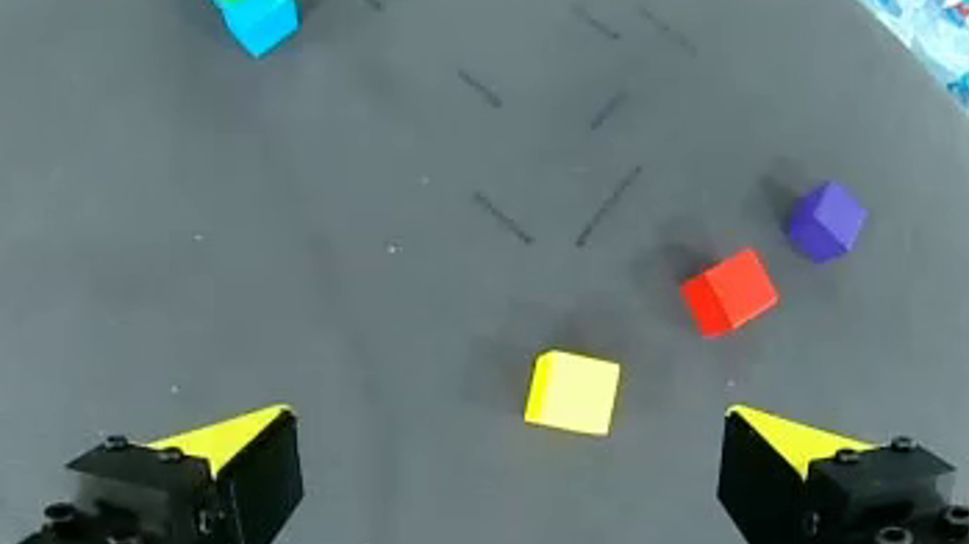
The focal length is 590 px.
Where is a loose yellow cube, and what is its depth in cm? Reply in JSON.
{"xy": [573, 392], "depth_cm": 22.9}
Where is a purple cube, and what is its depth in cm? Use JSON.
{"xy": [826, 220], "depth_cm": 28.2}
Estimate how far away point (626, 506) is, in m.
0.248
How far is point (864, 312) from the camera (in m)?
0.306
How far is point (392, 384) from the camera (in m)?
0.246
